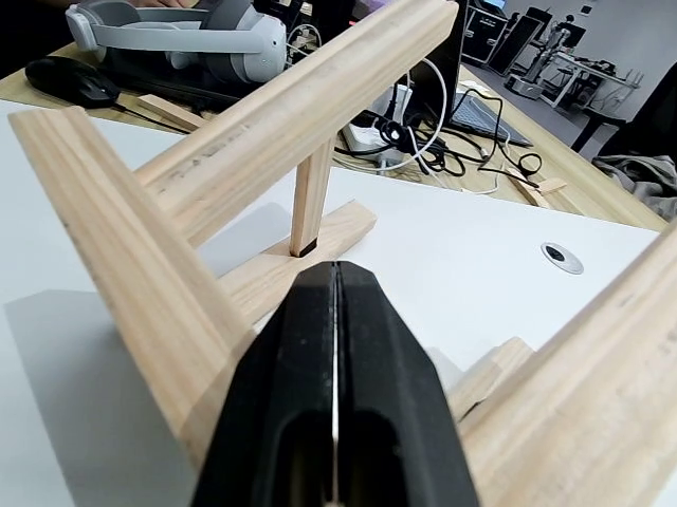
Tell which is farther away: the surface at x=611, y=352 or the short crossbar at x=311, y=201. the short crossbar at x=311, y=201
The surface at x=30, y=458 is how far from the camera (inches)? 5.7 in
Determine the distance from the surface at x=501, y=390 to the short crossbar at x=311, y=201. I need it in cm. 14.6 cm
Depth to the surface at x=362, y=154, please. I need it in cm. 45.4 cm
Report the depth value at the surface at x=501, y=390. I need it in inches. 3.4 in
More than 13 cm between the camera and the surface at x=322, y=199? yes
